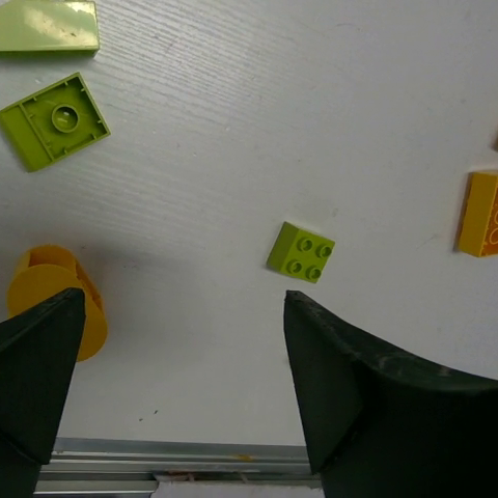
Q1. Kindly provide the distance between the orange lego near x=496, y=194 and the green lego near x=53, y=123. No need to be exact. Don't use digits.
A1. three hundred nine millimetres

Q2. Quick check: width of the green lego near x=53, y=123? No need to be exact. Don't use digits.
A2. forty-four millimetres

